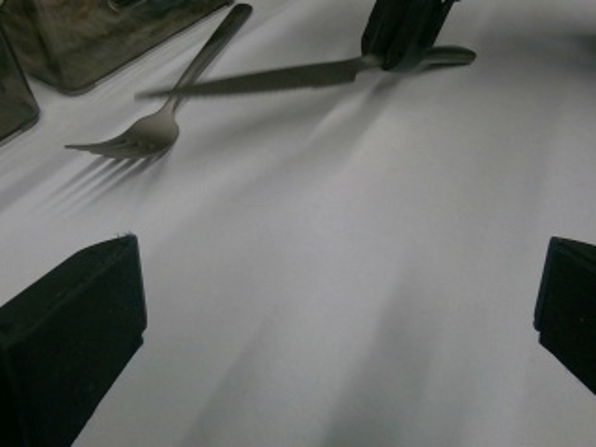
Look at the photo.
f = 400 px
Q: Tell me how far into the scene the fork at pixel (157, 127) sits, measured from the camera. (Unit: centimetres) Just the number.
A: 19.7
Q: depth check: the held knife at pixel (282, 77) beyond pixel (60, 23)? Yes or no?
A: Yes
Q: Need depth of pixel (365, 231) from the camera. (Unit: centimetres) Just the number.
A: 17.1
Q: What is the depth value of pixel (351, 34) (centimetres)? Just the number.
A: 27.6
